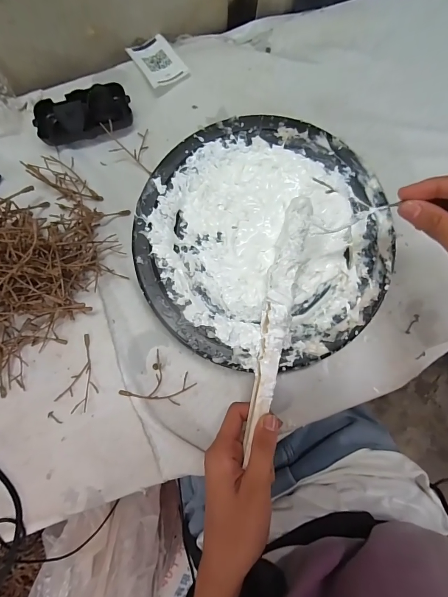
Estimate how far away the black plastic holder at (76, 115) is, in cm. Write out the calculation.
Opposite edges: (33, 124), (129, 97)
Physical size ≈ 11.9 cm
Size in pixels = √((129 − 33)² + (124 − 97)²) = 100 px
Focal length ≈ 320 px
Depth = focal length × physical size ÷ size in pixels = 320 × 11.9 ÷ 100 = 38.1 cm
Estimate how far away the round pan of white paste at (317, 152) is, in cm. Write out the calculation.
Opposite edges: (132, 243), (395, 243)
Physical size ≈ 29.5 cm
Size in pixels = 395 − 132 = 263 px
Depth = focal length × physical size ÷ size in pixels = 320 × 29.5 ÷ 263 = 35.9 cm
